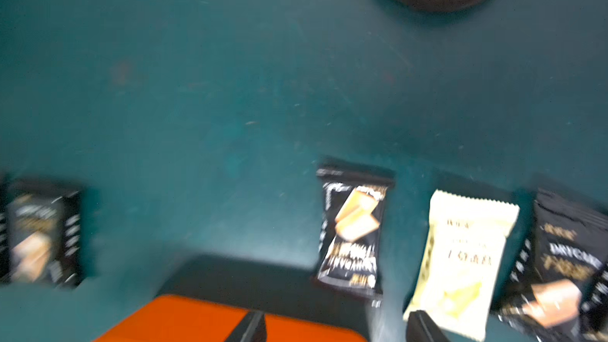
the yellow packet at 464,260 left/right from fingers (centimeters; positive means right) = 9.5
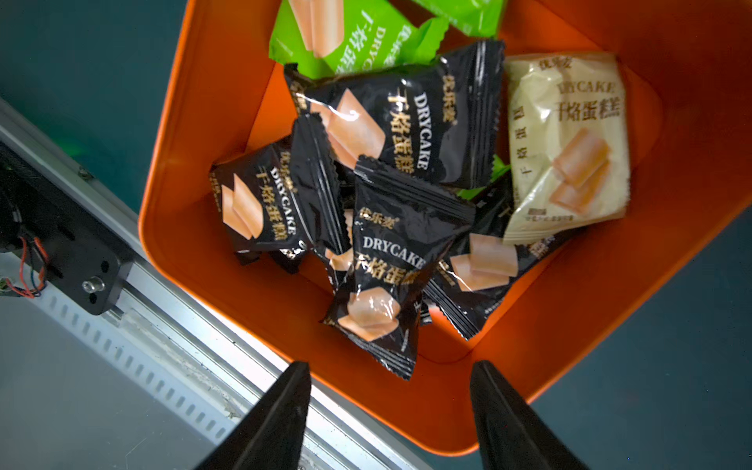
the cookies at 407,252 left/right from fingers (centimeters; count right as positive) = 1.2
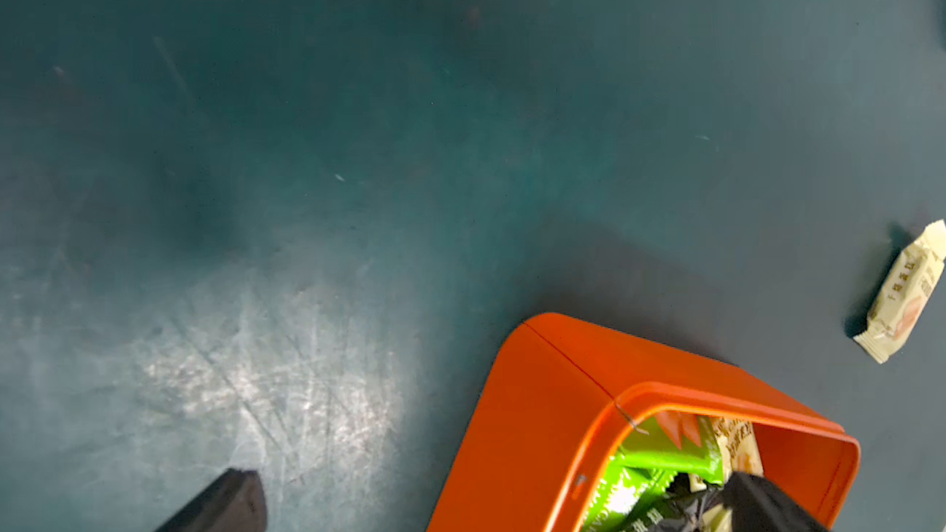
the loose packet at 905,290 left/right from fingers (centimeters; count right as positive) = 26.4
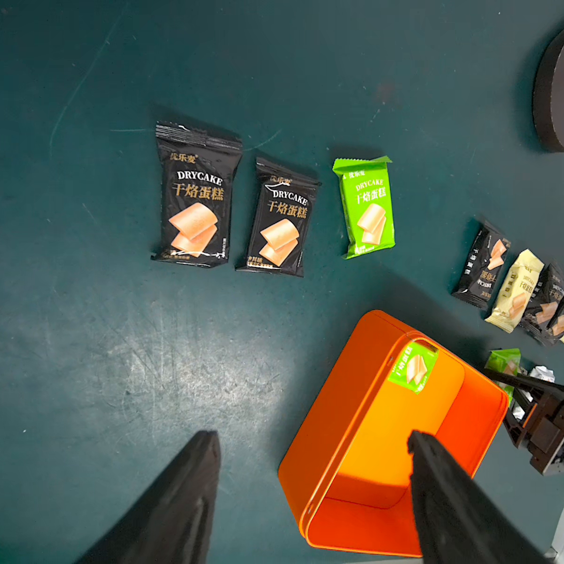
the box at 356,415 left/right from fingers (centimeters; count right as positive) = 3.2
